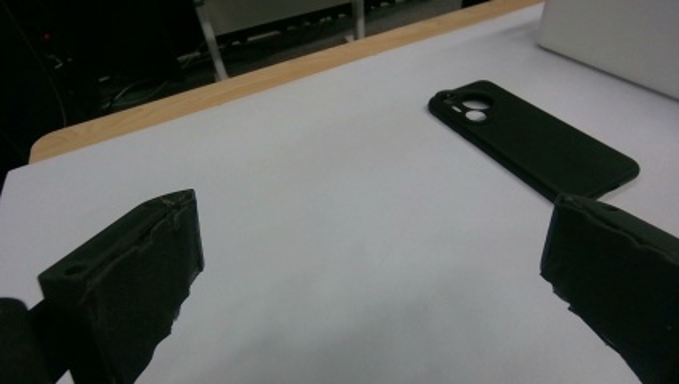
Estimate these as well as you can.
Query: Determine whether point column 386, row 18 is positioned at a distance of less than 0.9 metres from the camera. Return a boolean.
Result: False
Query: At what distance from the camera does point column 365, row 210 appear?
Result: ~25.3 centimetres
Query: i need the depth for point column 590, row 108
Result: ~32.3 centimetres
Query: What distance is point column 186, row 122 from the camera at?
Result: ~35.3 centimetres
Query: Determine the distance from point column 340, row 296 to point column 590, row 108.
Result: ~29.7 centimetres
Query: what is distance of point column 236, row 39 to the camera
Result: ~199.6 centimetres
